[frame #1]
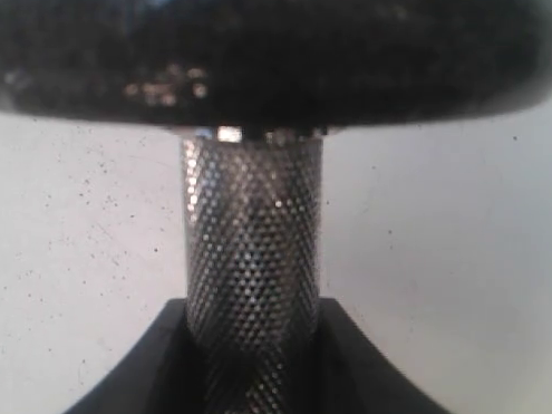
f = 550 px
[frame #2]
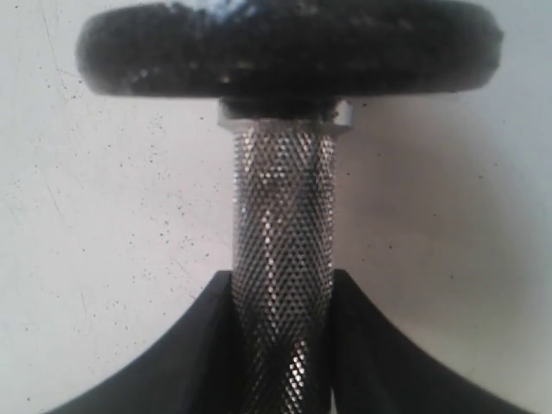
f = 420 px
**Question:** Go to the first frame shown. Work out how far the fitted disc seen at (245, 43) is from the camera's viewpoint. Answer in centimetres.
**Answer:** 5.9 cm.

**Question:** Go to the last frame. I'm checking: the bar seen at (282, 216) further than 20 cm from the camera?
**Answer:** No.

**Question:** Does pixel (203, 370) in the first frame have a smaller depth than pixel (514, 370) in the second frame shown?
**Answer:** Yes.

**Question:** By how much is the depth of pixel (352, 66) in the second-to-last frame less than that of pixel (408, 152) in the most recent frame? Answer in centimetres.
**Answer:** 7.0 cm.

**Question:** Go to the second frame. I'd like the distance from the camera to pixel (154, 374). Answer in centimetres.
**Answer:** 7.0 cm.

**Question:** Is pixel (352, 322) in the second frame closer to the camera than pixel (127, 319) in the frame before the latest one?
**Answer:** Yes.

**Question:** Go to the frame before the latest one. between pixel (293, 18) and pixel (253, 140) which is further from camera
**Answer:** Pixel (253, 140).

